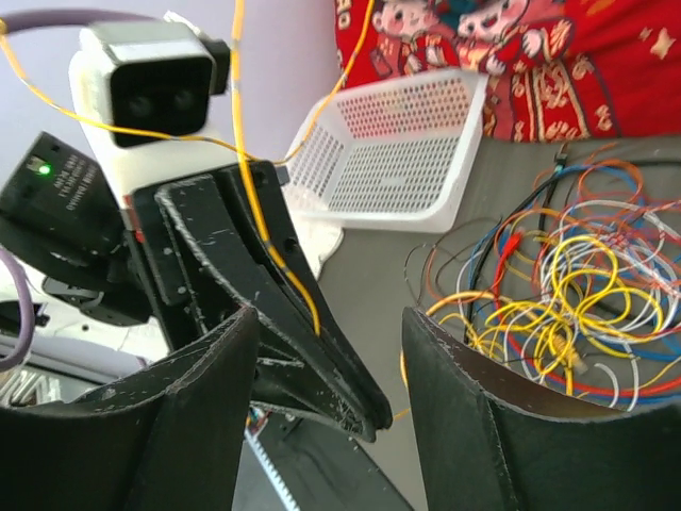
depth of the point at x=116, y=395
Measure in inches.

2.9 inches.

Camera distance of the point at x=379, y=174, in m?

The camera is 0.751 meters from the point at x=379, y=174.

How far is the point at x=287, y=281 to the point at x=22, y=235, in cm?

Approximately 15.4 centimeters.

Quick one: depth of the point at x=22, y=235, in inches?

The depth is 8.5 inches.

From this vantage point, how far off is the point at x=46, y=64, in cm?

The camera is 58.4 centimeters from the point at x=46, y=64.

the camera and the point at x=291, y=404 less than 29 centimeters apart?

Yes.

